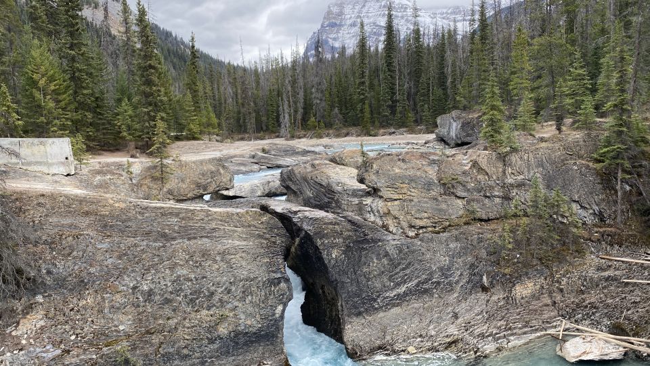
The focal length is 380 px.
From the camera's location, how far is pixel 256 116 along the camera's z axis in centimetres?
7750

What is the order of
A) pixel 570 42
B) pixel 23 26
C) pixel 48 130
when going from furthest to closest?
pixel 23 26 → pixel 570 42 → pixel 48 130

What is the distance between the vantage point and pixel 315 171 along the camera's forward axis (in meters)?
18.0

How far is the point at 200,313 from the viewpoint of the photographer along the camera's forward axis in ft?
39.8

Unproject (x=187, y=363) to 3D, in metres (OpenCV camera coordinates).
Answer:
(-4.20, 5.50, 11.54)

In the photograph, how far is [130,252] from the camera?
39.8 feet

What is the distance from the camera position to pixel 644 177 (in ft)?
53.2

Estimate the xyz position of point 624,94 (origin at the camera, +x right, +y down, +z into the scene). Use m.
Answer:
(12.16, -3.59, 15.36)

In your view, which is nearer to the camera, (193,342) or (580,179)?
(193,342)

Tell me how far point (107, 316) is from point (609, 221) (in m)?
19.2

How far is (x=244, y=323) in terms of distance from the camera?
40.7 ft

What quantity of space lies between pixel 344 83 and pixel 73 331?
222 feet

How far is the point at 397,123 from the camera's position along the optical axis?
62.3 meters

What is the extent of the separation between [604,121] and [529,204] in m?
10.7

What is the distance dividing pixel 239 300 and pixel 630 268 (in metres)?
14.4

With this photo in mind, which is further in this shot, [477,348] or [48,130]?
[48,130]

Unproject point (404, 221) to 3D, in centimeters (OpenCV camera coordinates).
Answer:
(326, 160, 1552)

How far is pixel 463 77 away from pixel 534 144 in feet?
146

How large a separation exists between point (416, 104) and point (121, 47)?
47399 millimetres

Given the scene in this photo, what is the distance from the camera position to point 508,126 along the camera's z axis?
18859 mm

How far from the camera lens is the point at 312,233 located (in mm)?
13820

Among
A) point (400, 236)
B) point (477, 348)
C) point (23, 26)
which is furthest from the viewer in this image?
point (23, 26)

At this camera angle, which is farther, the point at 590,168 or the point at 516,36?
the point at 516,36
